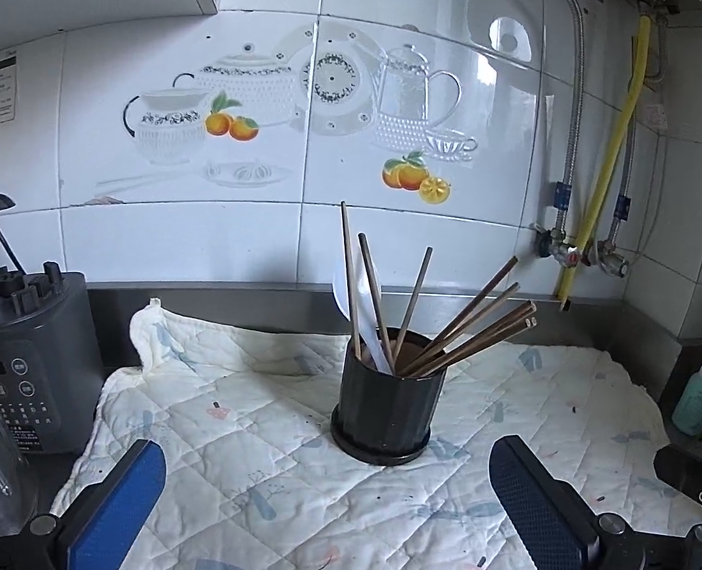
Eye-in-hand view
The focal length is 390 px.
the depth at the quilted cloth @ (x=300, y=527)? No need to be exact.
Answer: approx. 290mm
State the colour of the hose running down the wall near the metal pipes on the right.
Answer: The hose is yellow.
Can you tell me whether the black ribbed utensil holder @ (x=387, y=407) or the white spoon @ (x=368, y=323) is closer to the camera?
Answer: the black ribbed utensil holder
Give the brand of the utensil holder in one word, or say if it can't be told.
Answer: Unknown
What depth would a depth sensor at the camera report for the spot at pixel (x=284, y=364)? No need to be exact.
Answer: approx. 517mm
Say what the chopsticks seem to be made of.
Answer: They seem to be made of wood.
